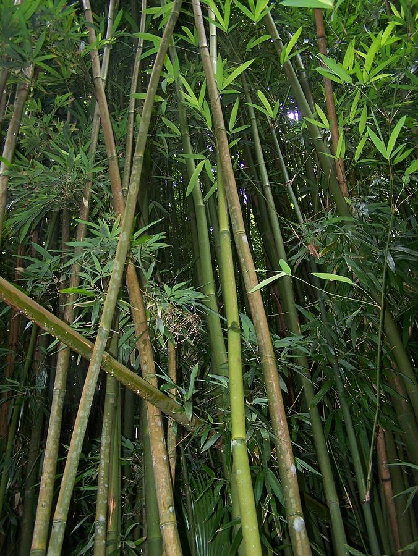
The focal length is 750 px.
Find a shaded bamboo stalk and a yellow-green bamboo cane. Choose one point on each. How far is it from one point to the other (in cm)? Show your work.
Shaded bamboo stalk: pixel (204, 247), depth ≈ 459.8 cm
Yellow-green bamboo cane: pixel (65, 350), depth ≈ 446.0 cm
Offset in the image plane ≈ 103.0 cm
Depth offset = 459.8 - 446.0 = 13.8 cm
Distance = √(offset in the image plane² + depth offset²) = √(103.0² + 13.8²) = 103.9 cm
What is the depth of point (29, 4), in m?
4.529
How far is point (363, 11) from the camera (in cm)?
504.0
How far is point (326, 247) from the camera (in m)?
4.618
